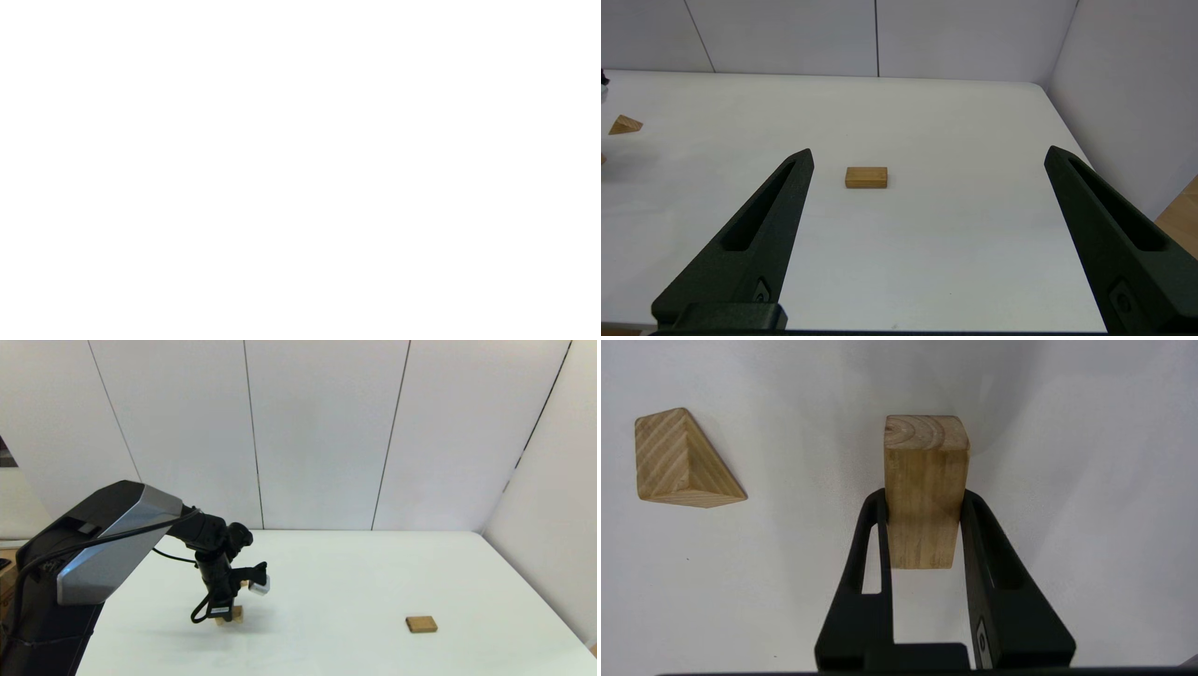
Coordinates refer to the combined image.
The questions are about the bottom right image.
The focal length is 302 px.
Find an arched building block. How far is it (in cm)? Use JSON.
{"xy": [926, 460], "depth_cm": 10.0}
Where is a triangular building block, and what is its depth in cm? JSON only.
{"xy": [680, 460], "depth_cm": 12.1}
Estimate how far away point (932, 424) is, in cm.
11.8
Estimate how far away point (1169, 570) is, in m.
0.181
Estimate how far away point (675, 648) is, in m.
0.259
